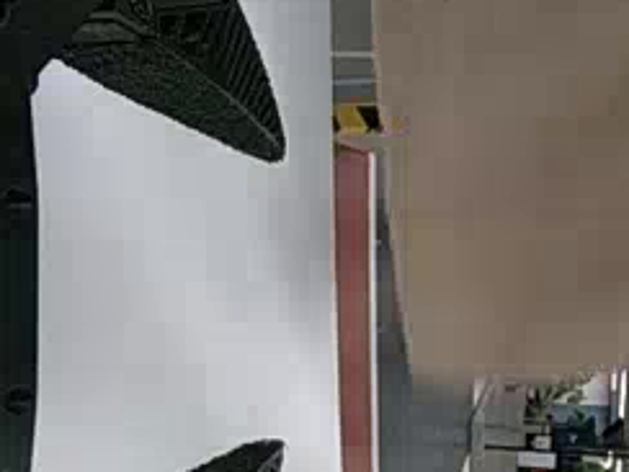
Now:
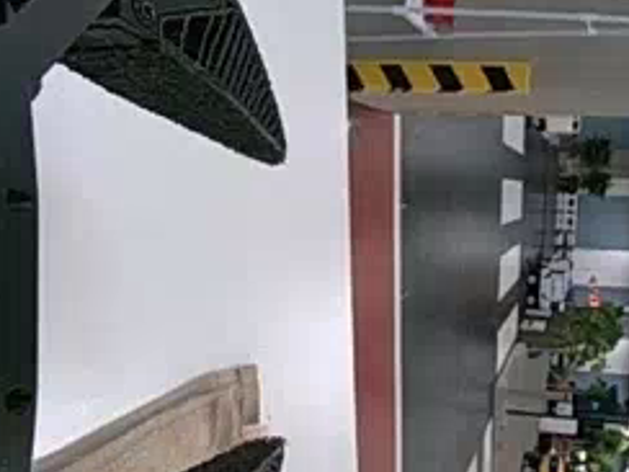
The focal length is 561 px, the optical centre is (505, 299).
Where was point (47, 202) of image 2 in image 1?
[76, 241]
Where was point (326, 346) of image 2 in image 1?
[314, 376]
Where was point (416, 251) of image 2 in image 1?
[392, 287]
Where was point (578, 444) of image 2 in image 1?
out of view
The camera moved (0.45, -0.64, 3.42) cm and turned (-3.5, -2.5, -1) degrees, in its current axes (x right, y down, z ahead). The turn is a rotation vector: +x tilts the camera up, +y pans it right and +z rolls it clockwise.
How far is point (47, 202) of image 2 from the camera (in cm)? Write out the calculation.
In image 1: (76, 241)
Lens distortion: too large to triangulate
Depth ~ 24.4 cm
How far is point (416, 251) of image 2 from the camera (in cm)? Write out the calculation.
In image 1: (392, 287)
Lens distortion: small
Without the rotation = (392, 287) rotated by (3.5, 2.5, 1) degrees = (417, 251)
Shift in x = 417 - 416 = 1 px, too small to triangulate
Depth ~ 348.0 cm
